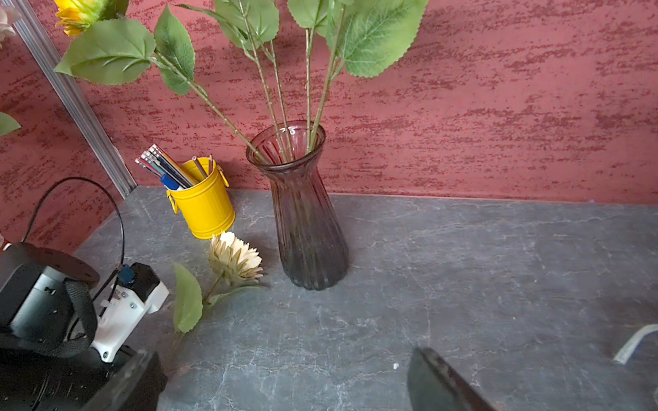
The real-world distance between point x=138, y=152 and point x=616, y=377 is approximately 873 millimeters.
Relative to the camera, point x=604, y=317 sits at a depth of 422 millimeters.
From the camera's viewpoint, the farther of point x=616, y=377 and point x=22, y=193 is point x=22, y=193.
Measured from the camera, point x=619, y=315 is 422 millimeters away.
Point x=31, y=403 is at a depth of 237 millimeters.
